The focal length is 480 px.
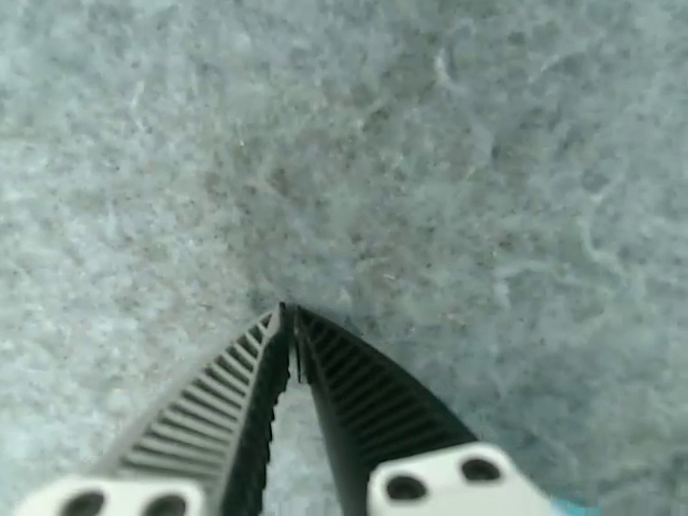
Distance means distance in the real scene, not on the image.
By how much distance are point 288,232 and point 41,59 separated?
2.93 inches

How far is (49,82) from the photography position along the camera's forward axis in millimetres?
122

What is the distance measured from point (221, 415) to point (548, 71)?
0.106 metres

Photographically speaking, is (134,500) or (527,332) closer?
(134,500)

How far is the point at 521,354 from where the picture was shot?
5.44 inches

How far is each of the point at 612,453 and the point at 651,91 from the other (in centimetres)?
10.3

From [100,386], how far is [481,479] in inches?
4.70

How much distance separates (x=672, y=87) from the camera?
0.115 m

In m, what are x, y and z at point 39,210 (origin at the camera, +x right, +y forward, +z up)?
(-0.082, 0.132, 0.015)

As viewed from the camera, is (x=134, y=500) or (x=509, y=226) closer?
(x=134, y=500)

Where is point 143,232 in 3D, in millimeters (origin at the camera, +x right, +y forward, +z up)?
(-54, 133, 9)

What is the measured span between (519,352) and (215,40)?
0.376ft

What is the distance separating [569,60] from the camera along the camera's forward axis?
115mm

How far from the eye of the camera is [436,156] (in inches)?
4.84

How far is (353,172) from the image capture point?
0.411ft

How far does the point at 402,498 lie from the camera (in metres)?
0.073

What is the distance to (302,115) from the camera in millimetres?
122

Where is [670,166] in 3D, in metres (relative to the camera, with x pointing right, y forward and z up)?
(0.082, 0.120, 0.024)

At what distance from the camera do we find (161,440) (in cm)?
8.5

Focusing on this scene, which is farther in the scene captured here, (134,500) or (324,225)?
(324,225)
